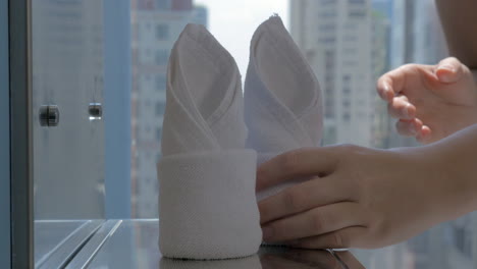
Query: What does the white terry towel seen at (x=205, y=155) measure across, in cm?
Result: Around 7.4 centimeters across.
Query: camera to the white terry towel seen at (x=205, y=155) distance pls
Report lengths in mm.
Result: Somewhere near 630 millimeters.
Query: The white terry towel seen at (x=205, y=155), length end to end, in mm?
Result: Probably 175 millimeters.
